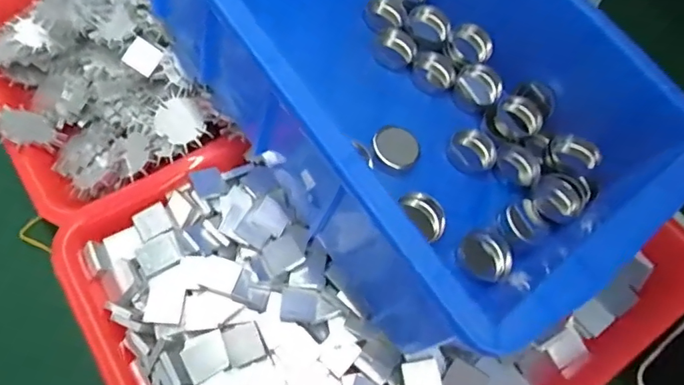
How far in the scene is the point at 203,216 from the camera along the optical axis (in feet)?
1.003

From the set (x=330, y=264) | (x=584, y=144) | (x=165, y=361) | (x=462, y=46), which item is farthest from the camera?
(x=462, y=46)

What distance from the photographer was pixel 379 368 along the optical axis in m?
0.272

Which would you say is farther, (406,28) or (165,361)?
(406,28)

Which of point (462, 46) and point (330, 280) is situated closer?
point (330, 280)

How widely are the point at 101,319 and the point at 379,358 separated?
0.156m

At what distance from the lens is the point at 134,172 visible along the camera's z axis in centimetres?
32.6

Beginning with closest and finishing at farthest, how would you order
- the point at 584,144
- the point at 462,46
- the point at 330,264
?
the point at 330,264, the point at 584,144, the point at 462,46

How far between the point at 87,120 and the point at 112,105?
0.020 metres

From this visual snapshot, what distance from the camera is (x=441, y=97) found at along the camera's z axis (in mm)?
331

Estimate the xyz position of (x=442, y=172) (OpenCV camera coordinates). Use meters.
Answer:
(0.061, -0.012, 0.298)

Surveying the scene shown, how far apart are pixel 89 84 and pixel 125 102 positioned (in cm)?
3.0

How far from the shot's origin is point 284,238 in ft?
0.963

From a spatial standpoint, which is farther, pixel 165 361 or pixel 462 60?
pixel 462 60

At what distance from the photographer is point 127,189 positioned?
1.019 ft

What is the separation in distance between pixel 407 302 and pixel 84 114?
0.262m

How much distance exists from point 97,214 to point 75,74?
0.122 meters

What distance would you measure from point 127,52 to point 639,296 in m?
0.372

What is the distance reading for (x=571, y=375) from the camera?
0.270 meters

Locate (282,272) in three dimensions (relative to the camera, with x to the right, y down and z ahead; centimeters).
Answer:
(-3.5, 4.7, 28.6)

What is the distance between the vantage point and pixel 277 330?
27.8cm

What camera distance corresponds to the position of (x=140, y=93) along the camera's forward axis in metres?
0.350

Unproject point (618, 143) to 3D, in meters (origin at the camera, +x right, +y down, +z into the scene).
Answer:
(0.171, -0.030, 0.302)
